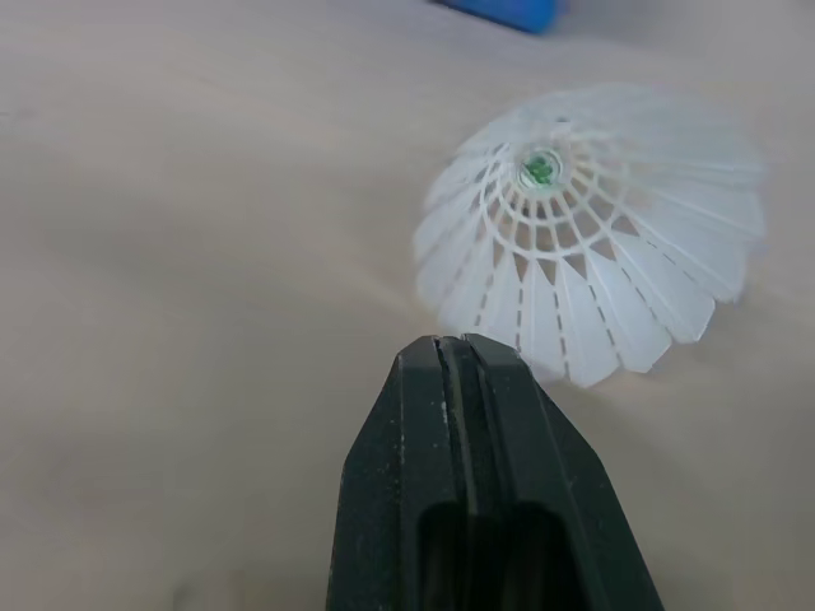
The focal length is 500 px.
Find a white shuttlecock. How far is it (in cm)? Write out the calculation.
Location: (587, 232)
Opposite edges: (457, 154), (731, 301)
Size in the image = √((731 - 457)² + (301 - 154)²) = 311 px
Physical size ≈ 8.3 cm
Depth = focal length × physical size / size in the image = 500 × 8.3 / 311 = 13.3 cm
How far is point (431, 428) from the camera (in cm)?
6.5
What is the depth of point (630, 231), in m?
0.129
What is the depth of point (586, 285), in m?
0.124
